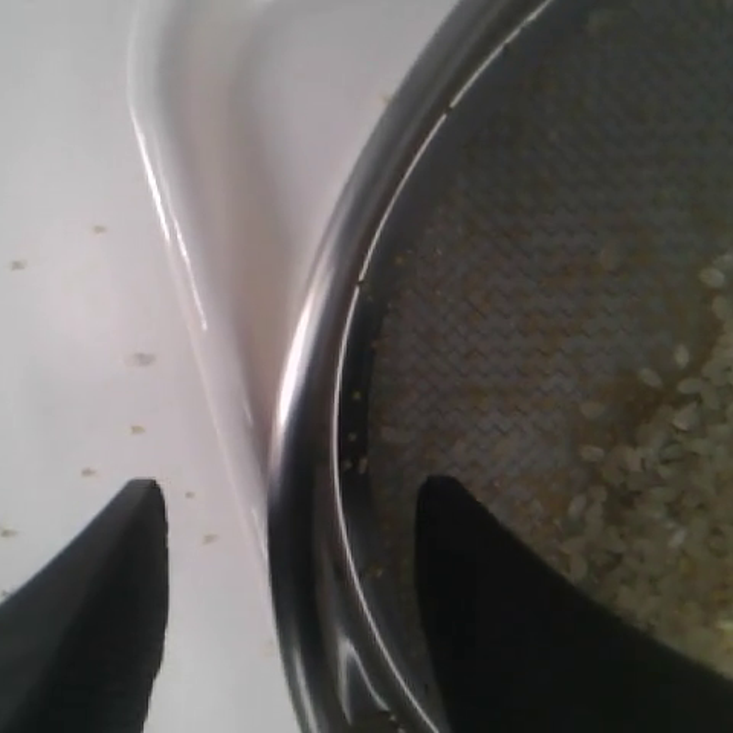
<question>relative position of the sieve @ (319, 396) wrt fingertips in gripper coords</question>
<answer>Approximately 0.6cm to the right, 1.4cm up and 2.2cm forward.</answer>
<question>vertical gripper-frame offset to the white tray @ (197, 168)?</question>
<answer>5.0cm up.</answer>
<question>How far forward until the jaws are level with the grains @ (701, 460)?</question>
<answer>2.0cm ahead.</answer>
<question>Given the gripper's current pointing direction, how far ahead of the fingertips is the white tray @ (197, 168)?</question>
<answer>Still 4.7cm.</answer>
